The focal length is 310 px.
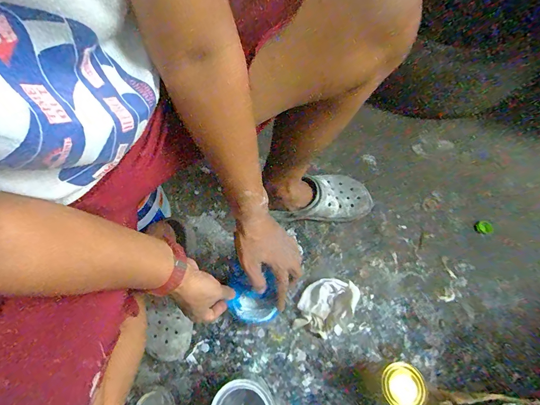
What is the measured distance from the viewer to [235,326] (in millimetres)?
663

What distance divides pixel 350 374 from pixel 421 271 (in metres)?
0.28

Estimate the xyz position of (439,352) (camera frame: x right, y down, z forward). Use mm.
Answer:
(351, 313, 686)

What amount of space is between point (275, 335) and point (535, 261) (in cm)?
61.1

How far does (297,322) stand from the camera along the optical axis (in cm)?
66.6

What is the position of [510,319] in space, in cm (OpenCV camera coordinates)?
(49.9, 24.5, 69.9)

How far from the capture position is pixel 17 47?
20.5 centimetres

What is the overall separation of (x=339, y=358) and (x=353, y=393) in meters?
0.06

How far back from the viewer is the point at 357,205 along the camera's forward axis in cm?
73.4

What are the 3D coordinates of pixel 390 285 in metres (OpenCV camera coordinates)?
(0.269, 0.189, 0.731)

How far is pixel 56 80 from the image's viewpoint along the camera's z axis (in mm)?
241

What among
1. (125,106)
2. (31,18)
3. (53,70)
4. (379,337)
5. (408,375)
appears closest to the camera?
(31,18)

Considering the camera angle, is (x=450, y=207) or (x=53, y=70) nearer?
(x=53, y=70)

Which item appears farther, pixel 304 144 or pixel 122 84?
pixel 304 144

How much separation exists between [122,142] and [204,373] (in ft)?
1.69

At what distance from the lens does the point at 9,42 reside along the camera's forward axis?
197 millimetres

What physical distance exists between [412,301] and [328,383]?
25.8 cm

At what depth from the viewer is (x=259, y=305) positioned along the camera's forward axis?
0.54 meters

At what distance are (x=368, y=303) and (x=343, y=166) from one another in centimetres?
33.3

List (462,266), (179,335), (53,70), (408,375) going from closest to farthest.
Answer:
(53,70)
(408,375)
(179,335)
(462,266)

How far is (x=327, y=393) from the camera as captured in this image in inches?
24.74

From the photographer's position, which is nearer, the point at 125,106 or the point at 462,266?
the point at 125,106

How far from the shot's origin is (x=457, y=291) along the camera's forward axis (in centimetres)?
74.1
